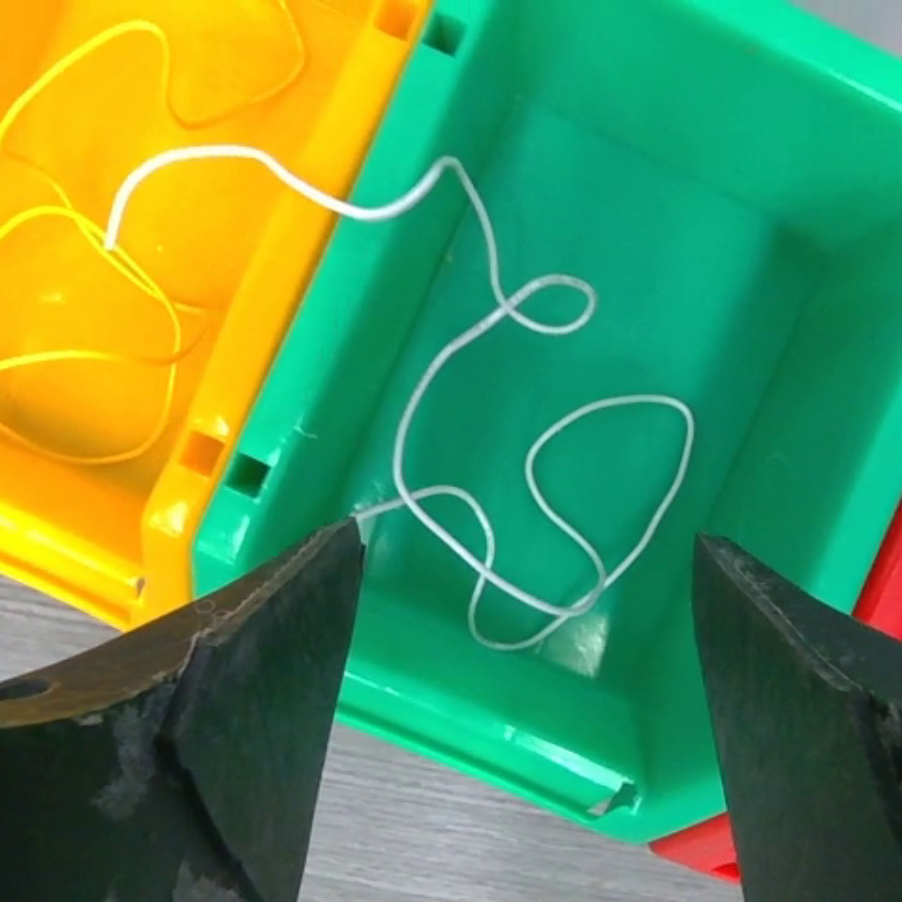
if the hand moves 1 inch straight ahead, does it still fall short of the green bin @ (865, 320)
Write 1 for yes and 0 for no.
1

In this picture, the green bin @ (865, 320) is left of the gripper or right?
Measured against the claw, the green bin @ (865, 320) lies right.

